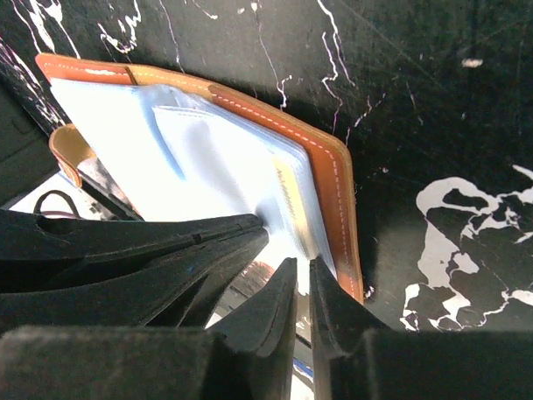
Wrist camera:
(1) Need the left-right offset of the leather at [328, 152] wrt the fingertips. Give it in centimeters.
Solution: Right: 0.8 cm.
(2) Looking at this photo, what's the depth of the leather at [328, 152]?
1) 5.5 cm
2) 10.3 cm
Solution: 2
